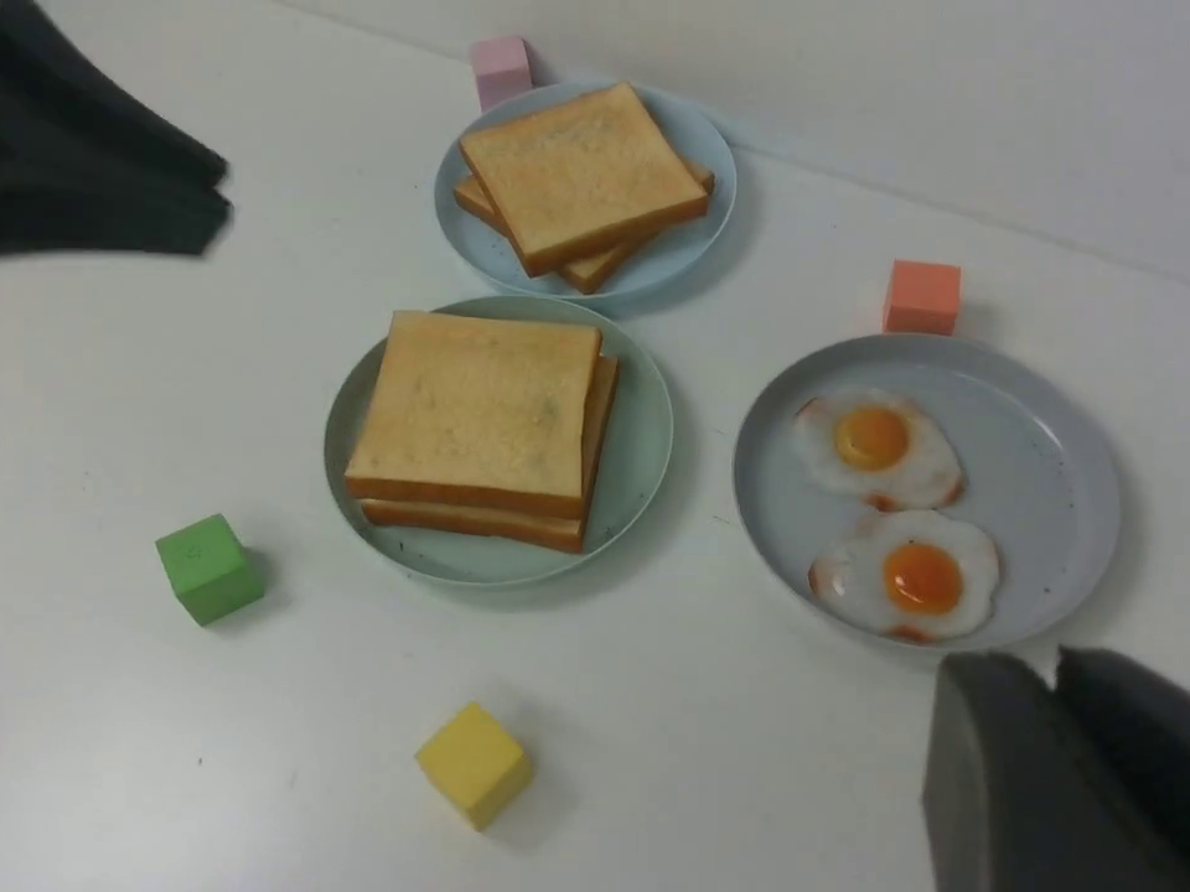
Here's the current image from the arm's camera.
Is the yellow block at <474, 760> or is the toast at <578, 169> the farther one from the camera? the toast
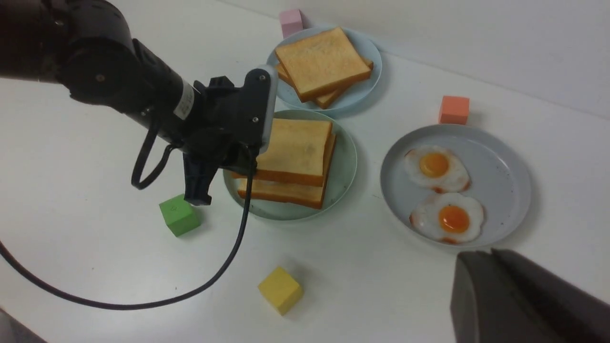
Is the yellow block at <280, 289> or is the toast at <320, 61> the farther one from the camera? the toast
